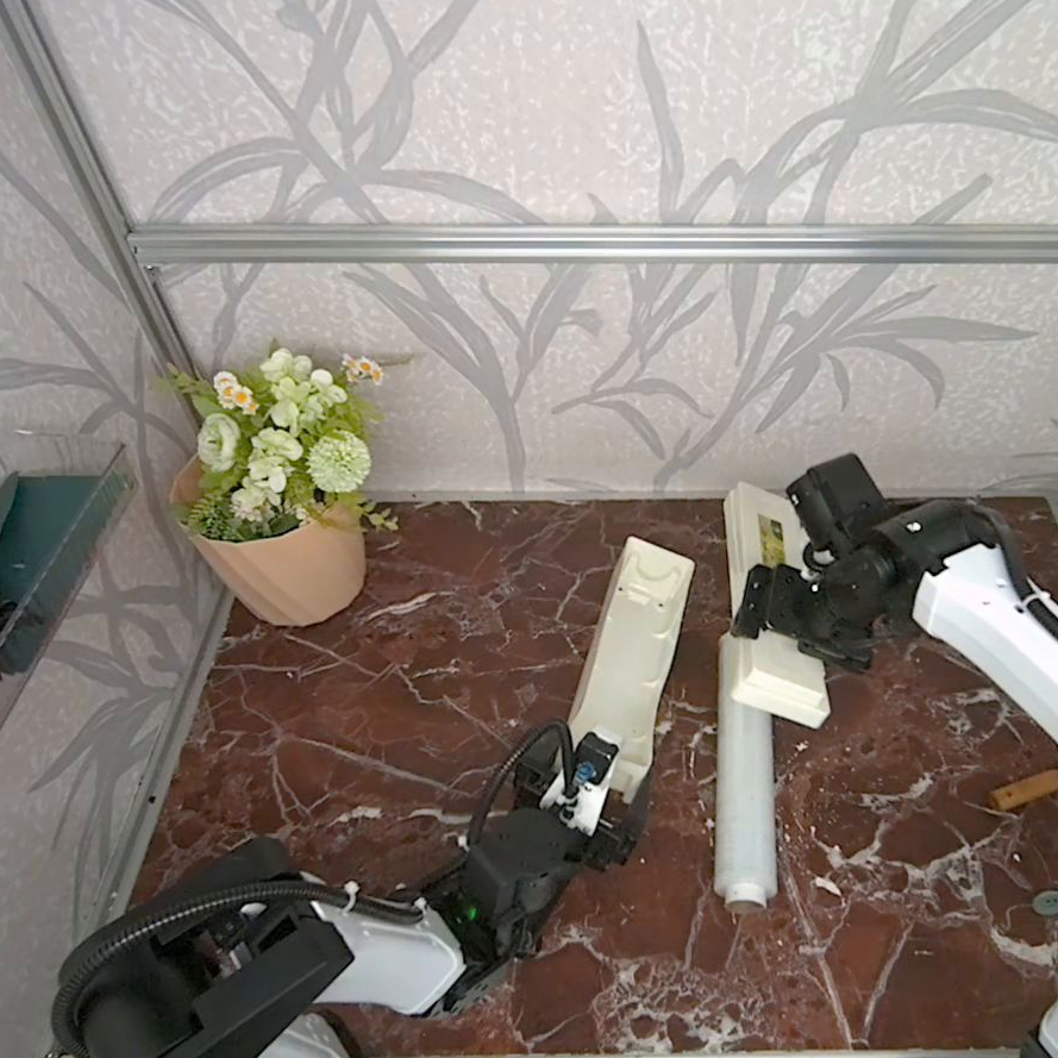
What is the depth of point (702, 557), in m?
1.169
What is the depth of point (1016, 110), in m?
0.875
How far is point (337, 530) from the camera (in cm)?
97.4
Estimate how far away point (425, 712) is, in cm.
101.8
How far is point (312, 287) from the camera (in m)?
1.024
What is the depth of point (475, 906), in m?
0.666
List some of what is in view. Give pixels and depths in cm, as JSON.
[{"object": "green cloth in tray", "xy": [39, 525], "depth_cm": 77.1}, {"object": "potted white flower plant", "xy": [270, 484], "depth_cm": 87.9}]
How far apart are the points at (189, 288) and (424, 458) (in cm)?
35.3
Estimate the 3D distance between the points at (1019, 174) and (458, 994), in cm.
96.1
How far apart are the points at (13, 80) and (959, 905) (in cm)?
119.5
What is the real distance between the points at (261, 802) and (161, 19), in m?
0.774
